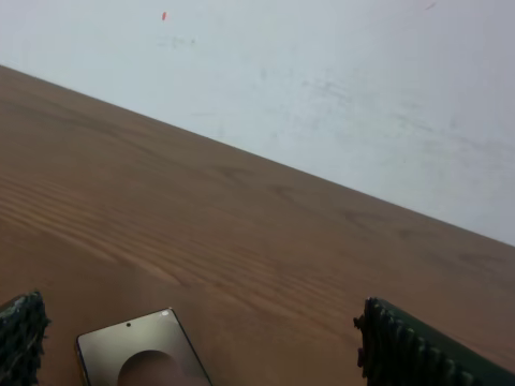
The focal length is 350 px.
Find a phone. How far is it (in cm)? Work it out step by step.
Pixel: (137, 353)
Edge pixels: (76, 347), (192, 347)
Size in pixels = 192 - 76 = 116 px
Real size ≈ 8.1 cm
Depth = focal length × real size / size in pixels = 350 × 8.1 / 116 = 24.4 cm
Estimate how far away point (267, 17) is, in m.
0.511
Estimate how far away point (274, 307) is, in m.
0.331
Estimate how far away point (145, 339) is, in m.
0.252
